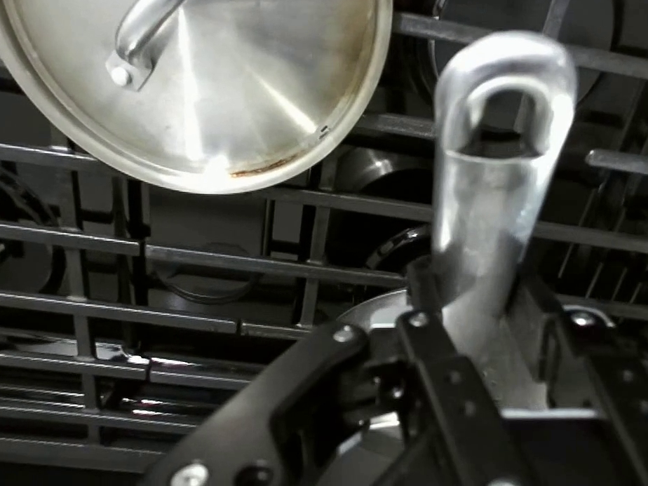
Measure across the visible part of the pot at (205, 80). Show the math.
Physical span ≈ 17.7 cm
Edge pixels: (21, 87), (374, 87)
Apparent span = 374 - 21 = 353 px
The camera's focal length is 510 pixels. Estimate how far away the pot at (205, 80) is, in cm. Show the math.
Distance from the camera = focal length × physical span / apparent span = 510 × 17.7 / 353 = 25.6 cm
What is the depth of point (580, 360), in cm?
10.7
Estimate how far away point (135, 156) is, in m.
0.28
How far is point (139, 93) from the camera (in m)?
0.26
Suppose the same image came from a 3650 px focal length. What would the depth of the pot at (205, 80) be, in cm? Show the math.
Distance from the camera = focal length × physical span / apparent span = 3650 × 17.7 / 353 = 183.0 cm
